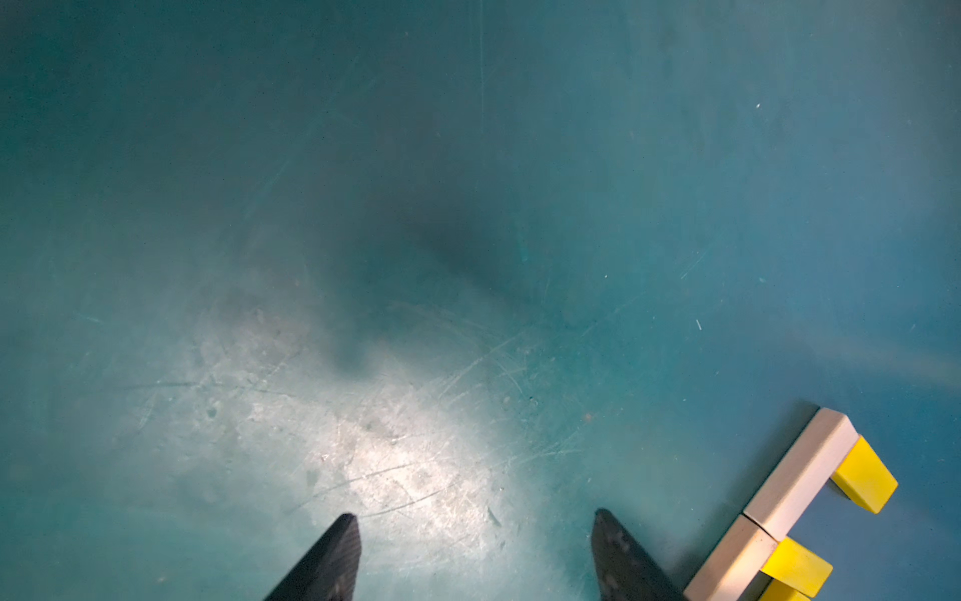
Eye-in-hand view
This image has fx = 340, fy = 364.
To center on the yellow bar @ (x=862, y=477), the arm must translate right.
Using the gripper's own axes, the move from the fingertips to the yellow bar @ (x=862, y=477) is 27.8 cm right, 12.5 cm down and 10.1 cm forward.
